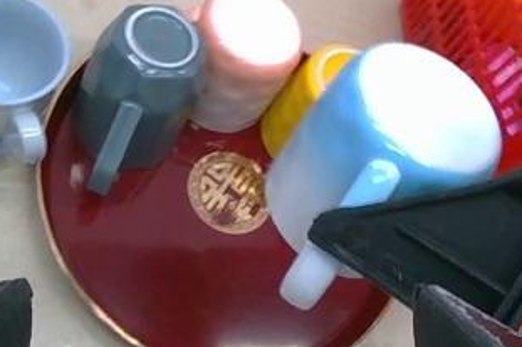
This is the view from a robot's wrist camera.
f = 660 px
Sweeping across the picture rightward, which of the yellow cup or the dark grey mug gets touched last?
the yellow cup
To check whether a tray fits between them, you run a ruler from the yellow cup toward the dark grey mug. Which way in the picture does it point, left or right?
left
